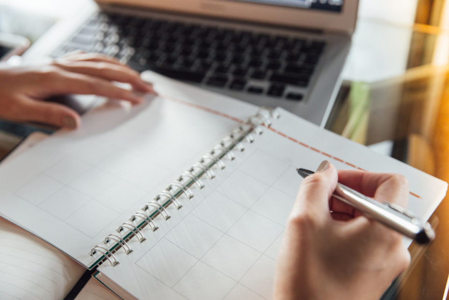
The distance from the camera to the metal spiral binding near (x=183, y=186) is 45.2 centimetres.
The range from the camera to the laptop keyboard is 62.2 centimetres.
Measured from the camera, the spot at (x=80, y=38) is 66.4 centimetres away.
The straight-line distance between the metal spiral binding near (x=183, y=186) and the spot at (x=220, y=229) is 5.0 centimetres.
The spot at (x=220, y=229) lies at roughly 42.7 centimetres from the camera.
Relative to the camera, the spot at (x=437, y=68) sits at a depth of 61.3 centimetres.
